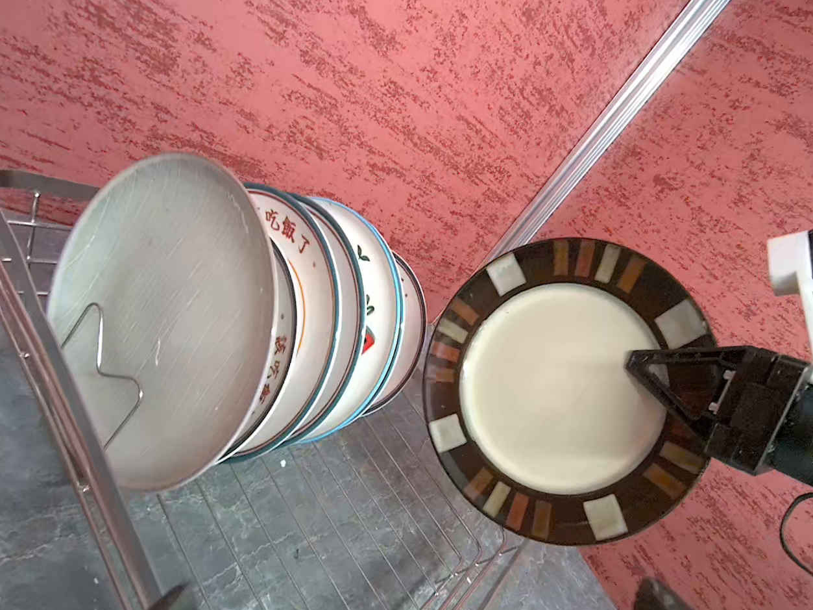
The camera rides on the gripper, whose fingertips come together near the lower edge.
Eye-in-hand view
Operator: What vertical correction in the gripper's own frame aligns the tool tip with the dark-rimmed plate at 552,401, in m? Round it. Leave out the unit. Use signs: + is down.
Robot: +0.10
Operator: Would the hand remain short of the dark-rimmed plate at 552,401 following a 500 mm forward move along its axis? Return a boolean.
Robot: False
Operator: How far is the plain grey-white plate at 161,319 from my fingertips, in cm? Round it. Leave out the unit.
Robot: 27
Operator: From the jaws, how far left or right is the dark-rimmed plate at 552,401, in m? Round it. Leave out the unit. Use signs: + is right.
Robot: +0.12
